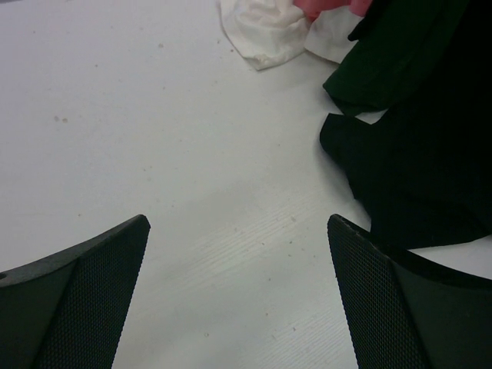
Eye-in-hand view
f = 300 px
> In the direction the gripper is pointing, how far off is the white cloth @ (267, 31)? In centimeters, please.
42.2 centimeters
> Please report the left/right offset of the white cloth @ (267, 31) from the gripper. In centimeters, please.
right by 3.7 centimeters
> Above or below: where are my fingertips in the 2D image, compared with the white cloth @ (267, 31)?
below
